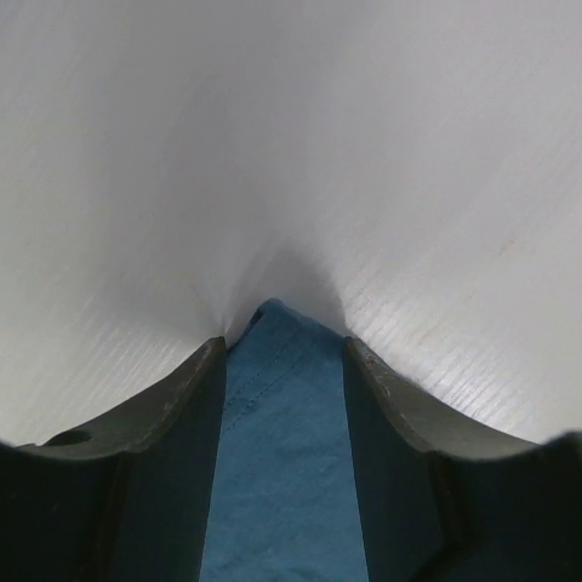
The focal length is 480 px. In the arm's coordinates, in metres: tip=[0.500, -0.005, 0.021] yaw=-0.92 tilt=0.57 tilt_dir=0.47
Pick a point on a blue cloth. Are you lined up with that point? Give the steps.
Blue cloth: at (283, 512)
Going straight down, the gripper lands at: (281, 345)
Error right in the image ≈ 0.000 m
Error up in the image ≈ -0.071 m
Image right, in the arm's axes = (cos(yaw), sin(yaw)) = (cos(-0.92), sin(-0.92)) = (0.606, -0.796)
Image up, in the arm's axes = (-sin(yaw), cos(yaw)) = (0.796, 0.606)
Move = error right × image right + error up × image up = 0.000 × (0.606, -0.796) + (-0.071) × (0.796, 0.606) = (-0.057, -0.043) m
New position = tip + move = (0.500, -0.005) + (-0.057, -0.043) = (0.443, -0.048) m
Length of the move = √((-0.057)² + (-0.043)²) = 0.071 m
Lined up (within 0.02 m)? 0.071 ≥ 0.02, so no
